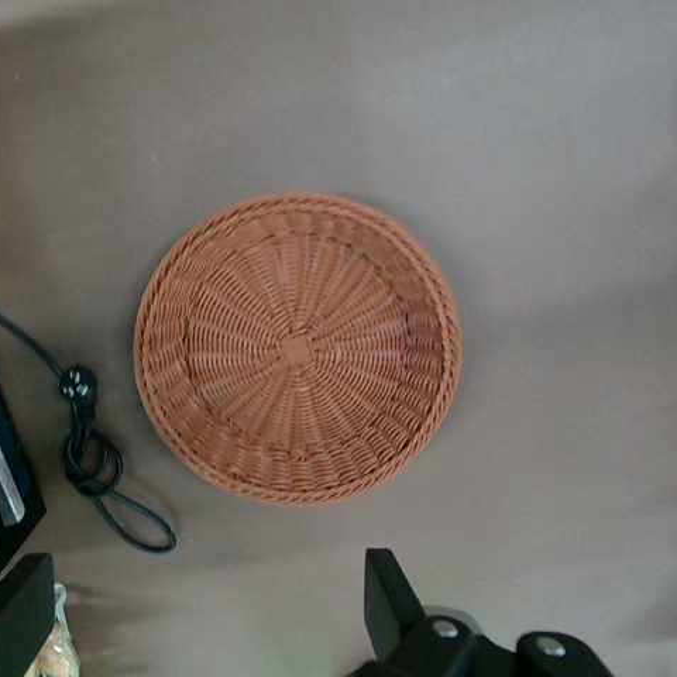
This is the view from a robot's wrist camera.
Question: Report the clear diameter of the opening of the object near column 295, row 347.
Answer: Around 27.2 cm

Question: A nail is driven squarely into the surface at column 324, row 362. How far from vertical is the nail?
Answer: Around 1°

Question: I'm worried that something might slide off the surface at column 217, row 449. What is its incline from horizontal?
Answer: Around 54°

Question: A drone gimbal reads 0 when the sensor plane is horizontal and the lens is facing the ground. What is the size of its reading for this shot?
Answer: Around 15°

